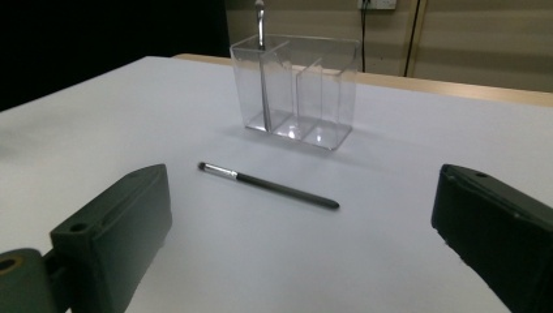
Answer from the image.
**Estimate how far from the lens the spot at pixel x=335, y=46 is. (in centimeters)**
29.8 centimeters

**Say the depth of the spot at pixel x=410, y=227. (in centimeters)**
21.8 centimeters

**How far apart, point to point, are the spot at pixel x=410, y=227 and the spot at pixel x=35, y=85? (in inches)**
39.7 inches

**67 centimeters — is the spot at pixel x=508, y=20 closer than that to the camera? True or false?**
false

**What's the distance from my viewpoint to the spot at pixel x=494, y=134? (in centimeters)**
30.4 centimeters

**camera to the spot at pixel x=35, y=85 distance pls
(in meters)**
0.798 meters

